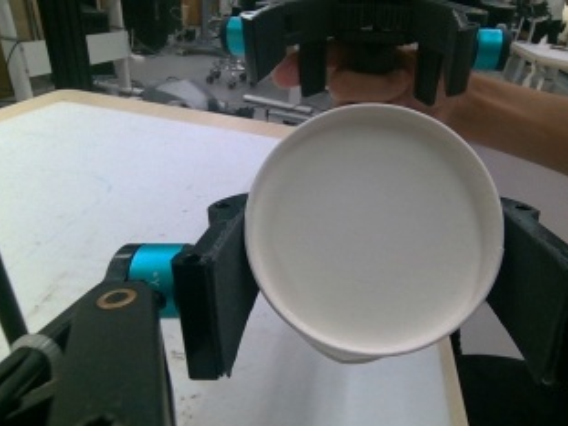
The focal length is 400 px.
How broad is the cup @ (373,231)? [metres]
0.050 metres
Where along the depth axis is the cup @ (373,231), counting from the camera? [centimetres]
8.0 centimetres
